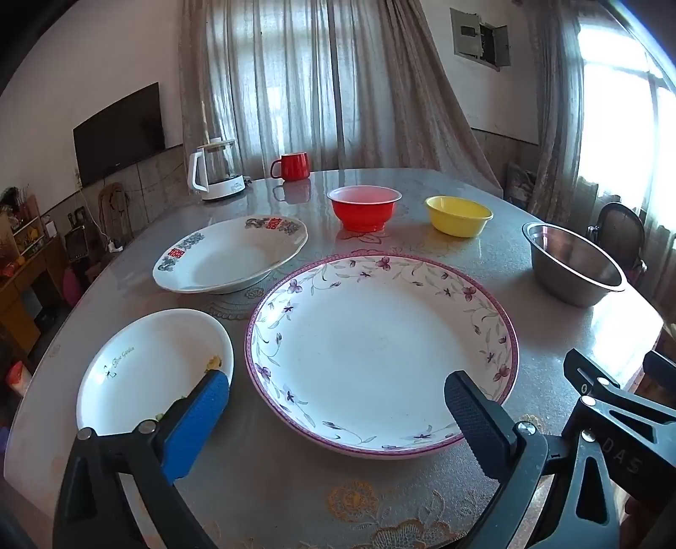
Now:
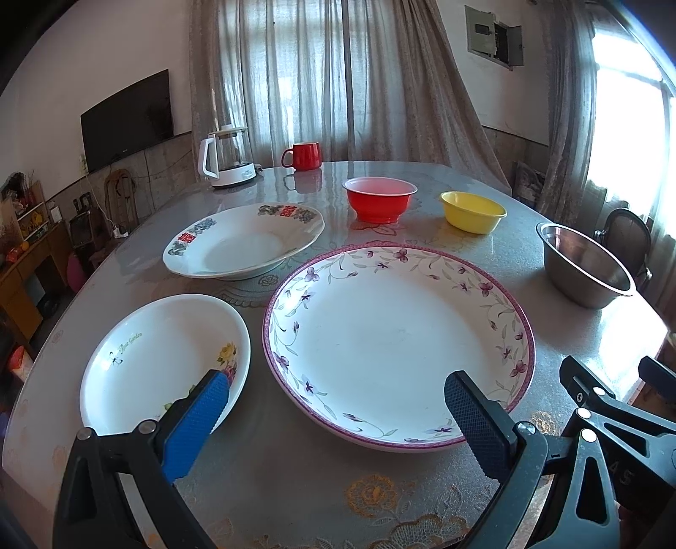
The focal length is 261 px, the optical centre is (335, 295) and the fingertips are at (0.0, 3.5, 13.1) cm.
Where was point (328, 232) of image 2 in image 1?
[317, 241]
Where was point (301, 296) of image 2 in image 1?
[284, 308]
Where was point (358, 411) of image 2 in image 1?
[337, 419]
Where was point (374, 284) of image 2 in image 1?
[357, 294]
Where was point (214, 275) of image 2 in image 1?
[202, 290]
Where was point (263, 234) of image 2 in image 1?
[250, 247]
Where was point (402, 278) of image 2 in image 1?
[386, 286]
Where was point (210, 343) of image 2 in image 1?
[197, 356]
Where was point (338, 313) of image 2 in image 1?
[320, 324]
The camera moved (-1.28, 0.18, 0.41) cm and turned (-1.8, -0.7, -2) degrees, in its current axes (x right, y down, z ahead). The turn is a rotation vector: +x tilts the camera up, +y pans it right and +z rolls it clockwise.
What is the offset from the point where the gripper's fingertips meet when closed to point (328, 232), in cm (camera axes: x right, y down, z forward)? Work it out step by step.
Same point in image 1: (317, 241)
Lens distortion: too large to triangulate
Depth by eye ~ 35.8 cm
Right of the camera ~ -1.0 cm
Down from the camera ~ -8.8 cm
From the fingertips = (right, down, depth) - fingertips = (-1.0, -8.8, 35.8) - (0.0, 3.5, 13.1) = (-1.0, -12.3, 22.7) cm
Would the fingertips close on that exact spot? no
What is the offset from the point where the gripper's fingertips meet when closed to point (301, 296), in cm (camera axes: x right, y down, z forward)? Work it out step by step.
Same point in image 1: (284, 308)
Lens distortion: small
Without the rotation = (284, 308) rotated by (1.8, 0.7, 2) degrees = (287, 298)
Parallax in x = 287 - 301 = -14 px
Pixels from centre = 287 - 335 = -48 px
Depth = (focal length * move right - pixels from centre * move ahead) / parallax = (261 * (-1.28) - (-48) * 0.41) / (-14) = (-334.08 - (-19.68)) / (-14) = -314.4 / (-14) = 22.5 cm
Right of the camera = (x - centre x) * depth / focal length = (301 - 335) * 22.5 / 261 = -2.9 cm
Down from the camera = (y - centre y) * depth / focal length = (296 - 295) * 22.5 / 261 = 0.1 cm
From the fingertips = (right, down, depth) - fingertips = (-2.9, 0.1, 22.5) - (0.0, 3.5, 13.1) = (-2.9, -3.4, 9.4) cm
Would the fingertips close on that exact spot? no
